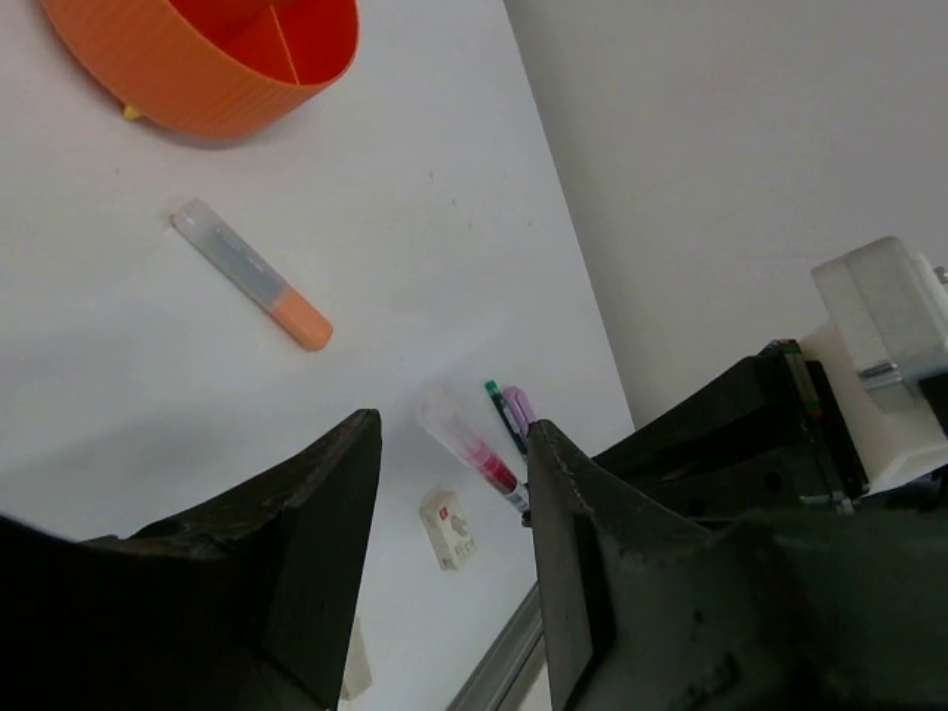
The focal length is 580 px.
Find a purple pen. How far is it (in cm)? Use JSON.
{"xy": [522, 411], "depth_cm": 58.2}
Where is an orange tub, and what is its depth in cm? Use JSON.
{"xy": [209, 67], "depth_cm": 27.7}
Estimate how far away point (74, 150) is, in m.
0.296
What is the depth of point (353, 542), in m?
0.119
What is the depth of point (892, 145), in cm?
63.9
